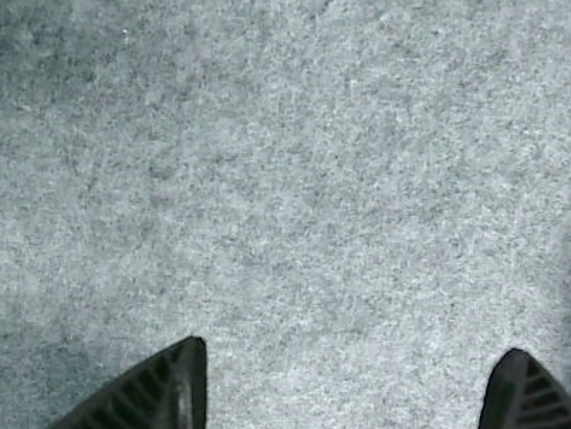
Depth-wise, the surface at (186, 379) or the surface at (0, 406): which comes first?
The surface at (186, 379).
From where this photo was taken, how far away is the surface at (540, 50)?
224 mm.
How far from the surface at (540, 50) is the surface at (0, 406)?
226 mm.
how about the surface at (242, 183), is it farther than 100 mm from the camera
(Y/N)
Y.
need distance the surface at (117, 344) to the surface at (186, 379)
121 mm.
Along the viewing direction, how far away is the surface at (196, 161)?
221 mm.
